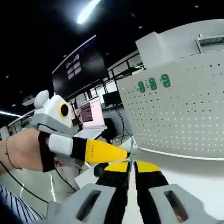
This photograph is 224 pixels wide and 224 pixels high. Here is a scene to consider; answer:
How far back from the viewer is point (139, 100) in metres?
0.387

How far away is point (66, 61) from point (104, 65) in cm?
40.1

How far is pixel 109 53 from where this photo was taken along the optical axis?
3.243 meters

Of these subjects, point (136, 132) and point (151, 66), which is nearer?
point (136, 132)

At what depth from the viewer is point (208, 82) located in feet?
0.522

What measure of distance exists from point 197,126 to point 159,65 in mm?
236

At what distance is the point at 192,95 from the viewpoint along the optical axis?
21.3 cm

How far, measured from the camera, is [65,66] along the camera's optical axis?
0.711 m

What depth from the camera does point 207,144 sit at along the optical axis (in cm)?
20.2

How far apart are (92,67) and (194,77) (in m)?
0.572

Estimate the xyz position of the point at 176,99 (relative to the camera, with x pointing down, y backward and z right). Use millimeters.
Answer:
(-43, -262, 200)

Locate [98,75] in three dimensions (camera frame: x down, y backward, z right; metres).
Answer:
(-0.226, -0.582, -0.089)

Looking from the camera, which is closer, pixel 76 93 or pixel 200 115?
pixel 200 115

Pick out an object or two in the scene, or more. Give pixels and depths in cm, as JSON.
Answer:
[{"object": "plate", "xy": [199, 107], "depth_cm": 20.3}, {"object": "lit screen", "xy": [91, 113], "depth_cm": 81.0}]

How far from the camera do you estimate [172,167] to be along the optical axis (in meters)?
0.282

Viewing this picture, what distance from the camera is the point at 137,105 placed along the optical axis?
409 millimetres

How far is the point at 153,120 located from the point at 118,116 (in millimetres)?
2137

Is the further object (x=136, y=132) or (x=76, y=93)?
(x=76, y=93)
